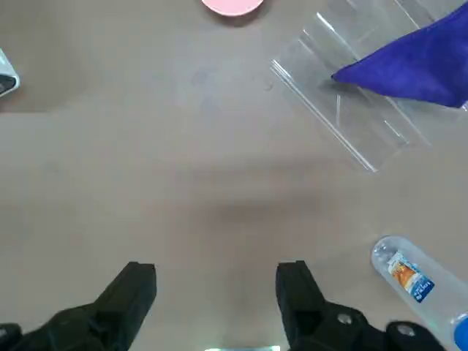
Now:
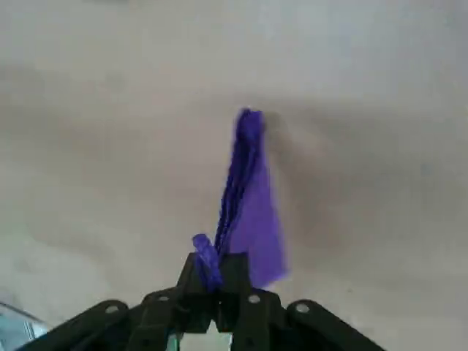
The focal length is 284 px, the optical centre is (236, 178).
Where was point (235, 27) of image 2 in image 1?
[136, 115]
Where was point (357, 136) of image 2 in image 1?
[240, 169]
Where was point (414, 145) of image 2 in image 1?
[278, 166]
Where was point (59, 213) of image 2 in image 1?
[11, 302]
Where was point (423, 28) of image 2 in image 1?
[254, 95]
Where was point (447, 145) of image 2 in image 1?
[298, 161]
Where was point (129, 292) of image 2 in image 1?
out of view
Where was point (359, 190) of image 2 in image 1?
[255, 207]
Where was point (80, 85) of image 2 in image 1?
[22, 180]
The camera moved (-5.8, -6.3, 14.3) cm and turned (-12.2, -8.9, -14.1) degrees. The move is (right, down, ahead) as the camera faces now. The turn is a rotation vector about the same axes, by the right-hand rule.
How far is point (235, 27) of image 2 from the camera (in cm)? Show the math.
Same point in image 1: (136, 115)
Lens distortion: small
Without the rotation = (136, 115) rotated by (12.2, 8.9, 14.1) degrees = (204, 33)
Parallax in x = 204 − 235 = -31 px
Pixels from centre = 204 − 236 = -32 px
Depth = (focal length × move right − pixels from centre × move ahead) / parallax = (284 × (-5.8) − (-32) × 14.3) / (-31) = (-1647.2 − (-457.6)) / (-31) = -1189.6 / (-31) = 38.4 cm
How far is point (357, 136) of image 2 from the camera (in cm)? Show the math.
Same point in image 1: (240, 169)
Lens distortion: small
Without the rotation = (240, 169) rotated by (12.2, 8.9, 14.1) degrees = (295, 114)
Parallax in x = 295 − 357 = -62 px
Pixels from centre = 295 − 236 = 59 px
Depth = (focal length × move right − pixels from centre × move ahead) / parallax = (284 × (-5.8) − 59 × 14.3) / (-62) = (-1647.2 − 843.7) / (-62) = -2490.9 / (-62) = 40.2 cm
